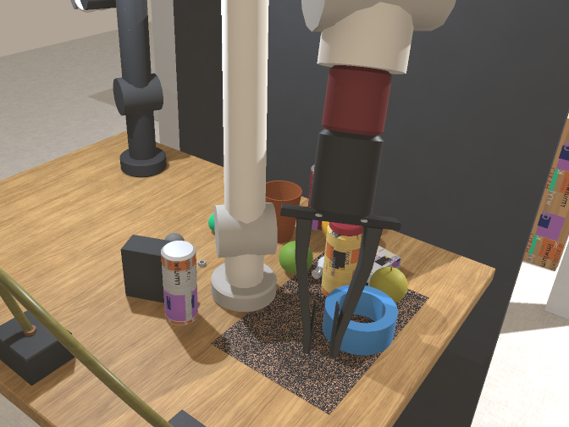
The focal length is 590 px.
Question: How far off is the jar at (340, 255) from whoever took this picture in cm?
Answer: Maybe 96.2 cm.

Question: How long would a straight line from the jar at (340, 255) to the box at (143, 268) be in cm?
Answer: 32.2 cm

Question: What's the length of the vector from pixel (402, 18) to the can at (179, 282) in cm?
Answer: The distance is about 59.2 cm.

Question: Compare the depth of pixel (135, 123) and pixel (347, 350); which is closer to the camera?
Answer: Pixel (347, 350) is in front.

